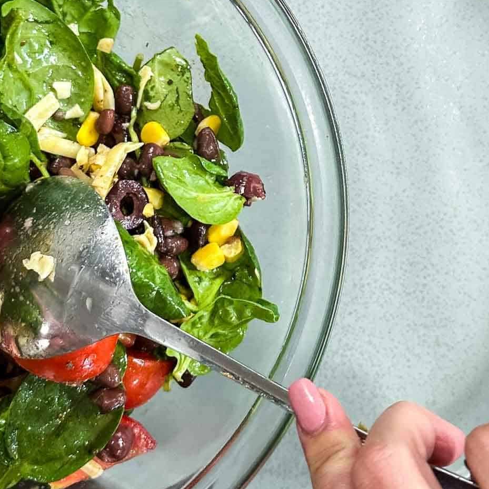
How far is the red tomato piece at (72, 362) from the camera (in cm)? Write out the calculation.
Edges: (14, 361), (117, 337)
Actual size ≈ 3.4 cm
Size in pixels = √((117 - 14)² + (361 - 337)²) = 106 px
Focal length ≈ 970 px
Depth = focal length · actual size / size in pixels = 970 · 3.4 / 106 = 31.1 cm
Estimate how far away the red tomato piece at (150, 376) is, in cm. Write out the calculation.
Edges: (132, 350), (132, 410)
Actual size ≈ 2.1 cm
Size in pixels = 410 - 350 = 60 px
Depth = focal length · actual size / size in pixels = 970 · 2.1 / 60 = 34.0 cm
